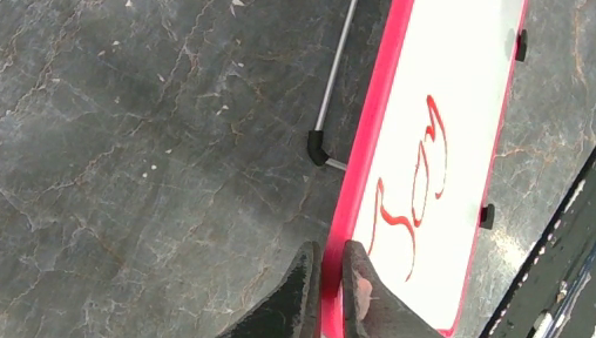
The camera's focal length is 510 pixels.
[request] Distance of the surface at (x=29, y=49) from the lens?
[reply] 0.297 m
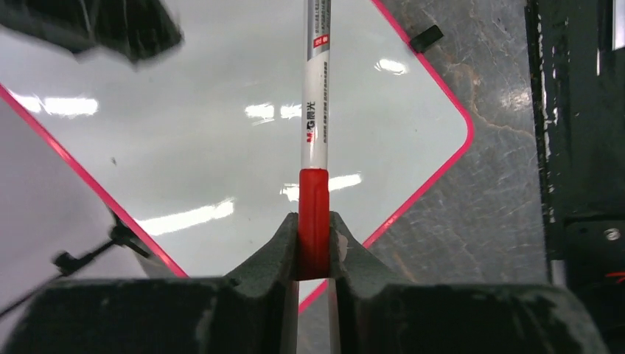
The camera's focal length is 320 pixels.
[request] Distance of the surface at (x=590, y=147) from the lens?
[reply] 0.287 m
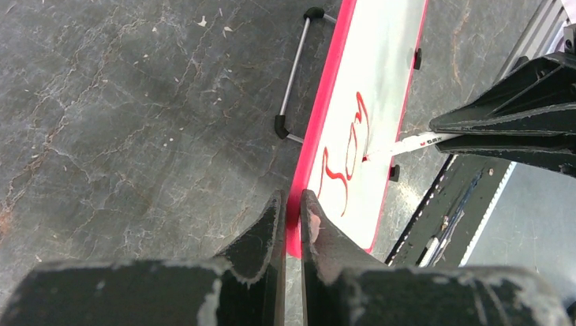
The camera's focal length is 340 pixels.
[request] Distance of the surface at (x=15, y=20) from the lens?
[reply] 0.261 m
